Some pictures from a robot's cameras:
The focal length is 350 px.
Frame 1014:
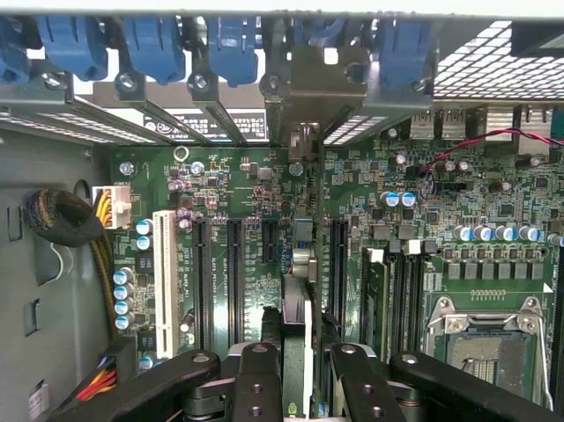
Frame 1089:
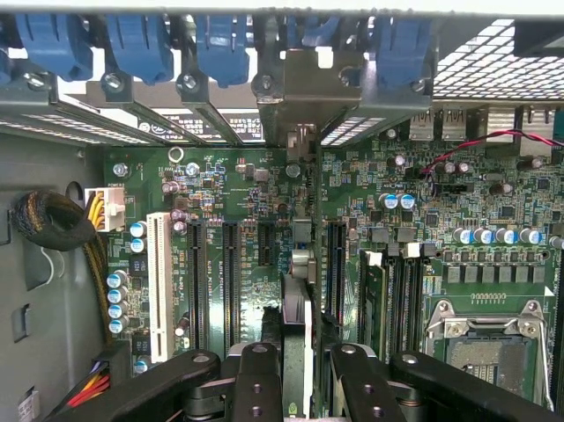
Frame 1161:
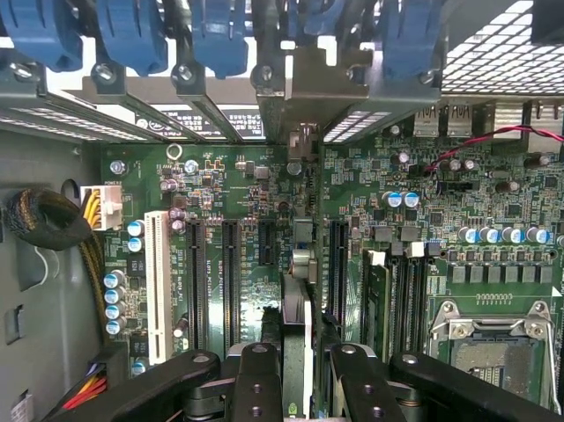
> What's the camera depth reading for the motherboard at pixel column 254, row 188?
19.8 cm
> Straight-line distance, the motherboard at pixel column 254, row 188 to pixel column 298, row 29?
12.1 cm
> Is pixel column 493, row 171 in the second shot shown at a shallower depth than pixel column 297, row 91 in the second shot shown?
no
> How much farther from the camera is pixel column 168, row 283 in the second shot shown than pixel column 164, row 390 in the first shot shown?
11.7 cm
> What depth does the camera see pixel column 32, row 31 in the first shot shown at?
8.8 cm
